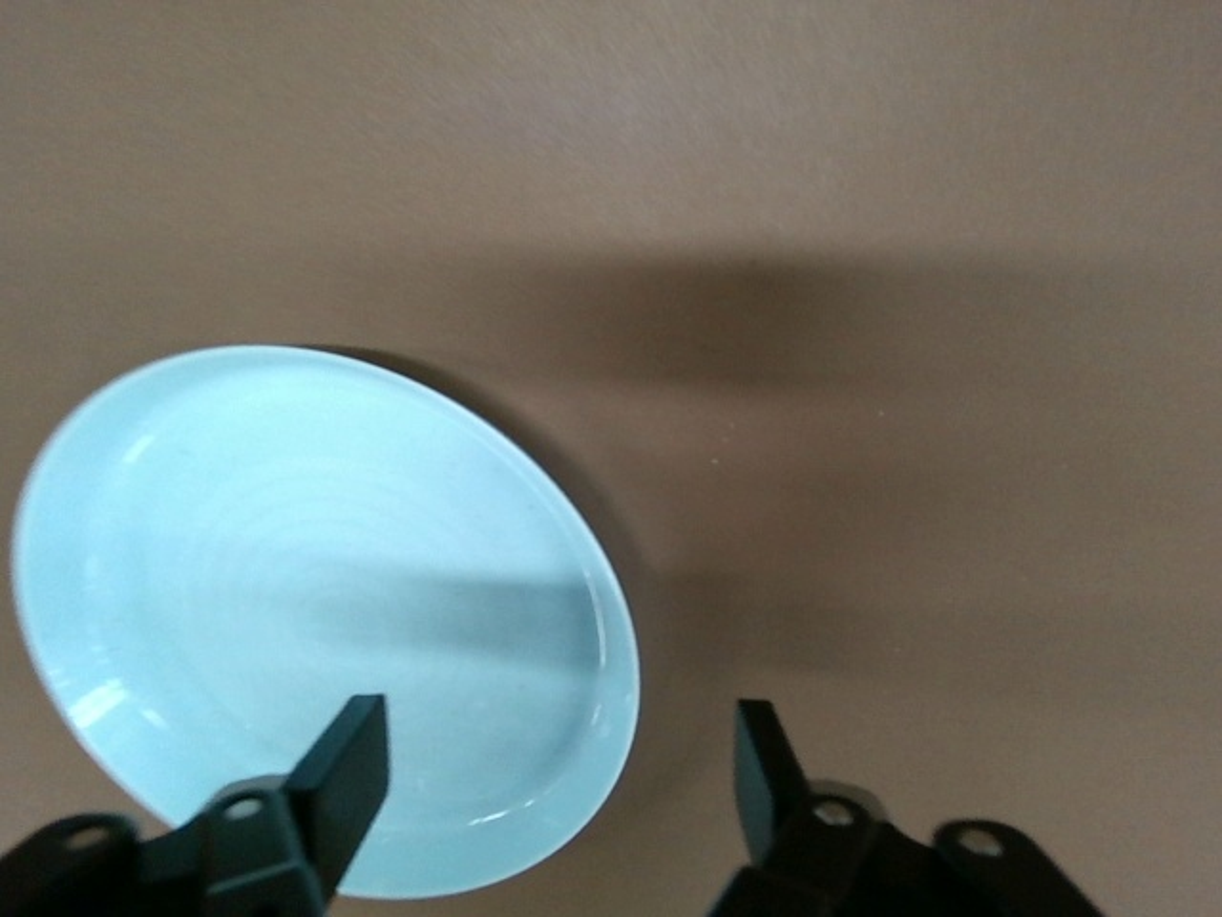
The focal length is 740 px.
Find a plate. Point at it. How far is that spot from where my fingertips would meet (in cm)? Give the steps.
Where the fingertips would meet: at (567, 730), depth ≈ 16.4 cm
Plate: at (287, 591), depth ≈ 22.5 cm
Forward = object depth − fingertip depth = 22.5 − 16.4 = 6.1 cm
Right of the fingertips ≈ -9.0 cm
Down from the fingertips ≈ -2.0 cm
Distance = √(forward² + right² + down²) = √(6.1² + (-9.0)² + (-2.0)²) = 11.1 cm
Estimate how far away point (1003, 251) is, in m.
0.170
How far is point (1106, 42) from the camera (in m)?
0.154
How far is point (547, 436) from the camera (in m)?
0.200
